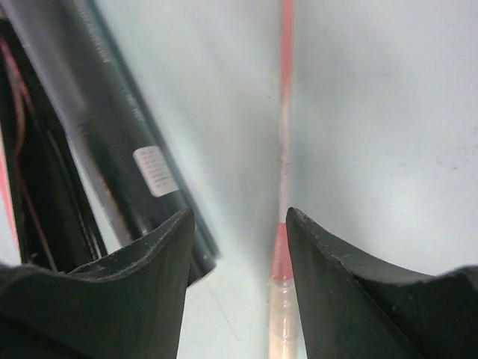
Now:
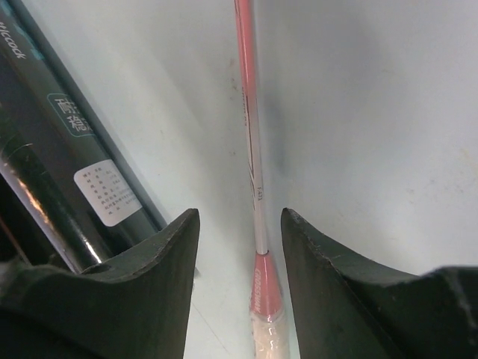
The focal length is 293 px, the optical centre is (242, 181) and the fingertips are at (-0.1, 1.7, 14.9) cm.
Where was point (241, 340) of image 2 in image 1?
[254, 327]
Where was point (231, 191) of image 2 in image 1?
[260, 172]
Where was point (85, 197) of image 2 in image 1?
[140, 171]
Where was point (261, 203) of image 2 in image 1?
[286, 177]
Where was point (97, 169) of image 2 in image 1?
[150, 151]
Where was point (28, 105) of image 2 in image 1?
[105, 96]
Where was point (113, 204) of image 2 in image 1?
[160, 180]
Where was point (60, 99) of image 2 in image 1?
[128, 95]
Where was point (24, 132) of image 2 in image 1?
[97, 117]
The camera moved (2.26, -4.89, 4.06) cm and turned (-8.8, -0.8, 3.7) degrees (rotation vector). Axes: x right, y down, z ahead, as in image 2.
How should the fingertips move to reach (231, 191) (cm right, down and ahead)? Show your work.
Match in image 1: (260, 172)
Lens distortion: small
Without the rotation = (260, 172) rotated by (8.8, 0.8, -3.7) degrees = (262, 125)
Shift in y = 125 - 191 = -66 px
Pixels from centre = 125 - 181 = -56 px
Depth = (focal length · move down - pixels from centre · move ahead) / shift = (293 · (-4.89) - (-56) · 4.06) / (-66) = (-1432.77 - (-227.36)) / (-66) = -1205.41 / (-66) = 18.3 cm
Right of the camera = (x - centre x) · depth / focal length = (231 - 242) · 18.3 / 293 = -0.7 cm
Down from the camera = (y - centre y) · depth / focal length = (191 - 181) · 18.3 / 293 = 0.6 cm
Offset = (right, down, depth) - fingertips = (-0.7, 0.6, 18.3) - (-0.1, 1.7, 14.9) = (-0.6, -1.1, 3.4) cm
Would closing now pinch that exact spot? no
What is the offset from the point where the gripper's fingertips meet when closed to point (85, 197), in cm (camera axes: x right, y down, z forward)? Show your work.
Match in image 1: (140, 171)
Lens distortion: small
Without the rotation = (140, 171) rotated by (8.8, 0.8, -3.7) degrees = (141, 132)
Shift in y = 132 - 197 = -65 px
Pixels from centre = 132 - 181 = -49 px
Depth = (focal length · move down - pixels from centre · move ahead) / shift = (293 · (-4.89) - (-49) · 4.06) / (-65) = (-1432.77 - (-198.94)) / (-65) = -1233.83 / (-65) = 19.0 cm
Right of the camera = (x - centre x) · depth / focal length = (85 - 242) · 19.0 / 293 = -10.2 cm
Down from the camera = (y - centre y) · depth / focal length = (197 - 181) · 19.0 / 293 = 1.0 cm
Offset = (right, down, depth) - fingertips = (-10.2, 1.0, 19.0) - (-0.1, 1.7, 14.9) = (-10.1, -0.7, 4.1) cm
Would closing now pinch that exact spot? no
